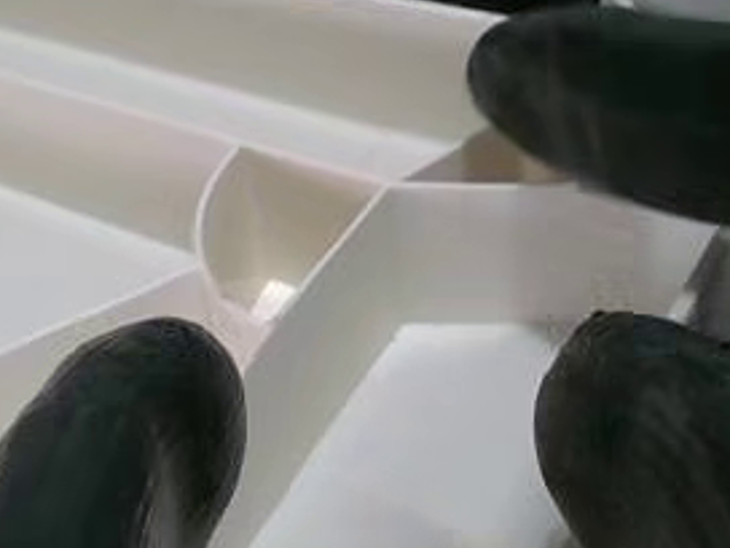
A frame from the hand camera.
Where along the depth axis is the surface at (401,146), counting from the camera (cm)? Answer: 21.6 centimeters
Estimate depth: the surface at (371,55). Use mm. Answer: 212 millimeters
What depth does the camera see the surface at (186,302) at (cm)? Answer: 19.6 centimeters
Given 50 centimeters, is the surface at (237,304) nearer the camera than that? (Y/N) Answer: Y
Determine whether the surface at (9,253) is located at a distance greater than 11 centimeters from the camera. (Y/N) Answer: Y
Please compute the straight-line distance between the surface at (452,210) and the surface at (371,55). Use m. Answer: 0.047 meters
